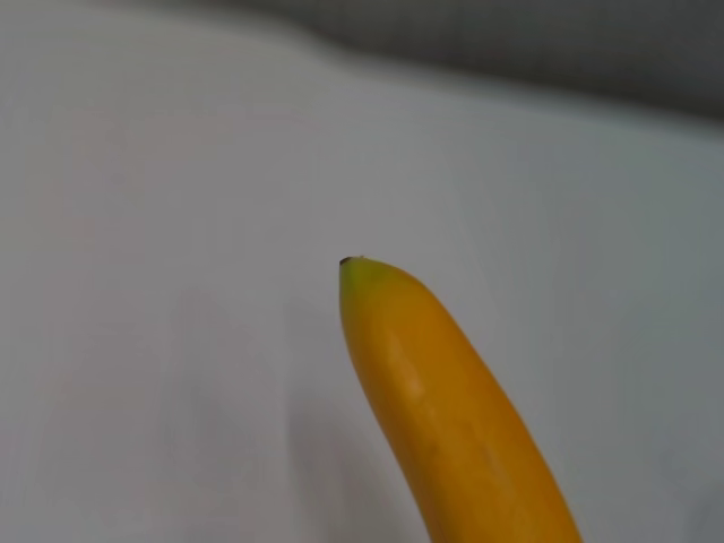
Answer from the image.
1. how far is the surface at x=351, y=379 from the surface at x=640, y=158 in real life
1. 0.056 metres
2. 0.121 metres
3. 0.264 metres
3. 0.264 metres
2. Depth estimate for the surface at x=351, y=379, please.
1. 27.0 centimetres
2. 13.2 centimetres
1. 27.0 centimetres
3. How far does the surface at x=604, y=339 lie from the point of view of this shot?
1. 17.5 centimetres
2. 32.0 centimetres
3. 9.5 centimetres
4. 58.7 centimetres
2. 32.0 centimetres
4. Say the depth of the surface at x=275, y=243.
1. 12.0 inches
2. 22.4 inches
1. 12.0 inches
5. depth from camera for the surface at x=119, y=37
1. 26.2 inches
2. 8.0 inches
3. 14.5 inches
3. 14.5 inches
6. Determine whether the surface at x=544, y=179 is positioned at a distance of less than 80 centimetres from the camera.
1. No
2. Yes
2. Yes
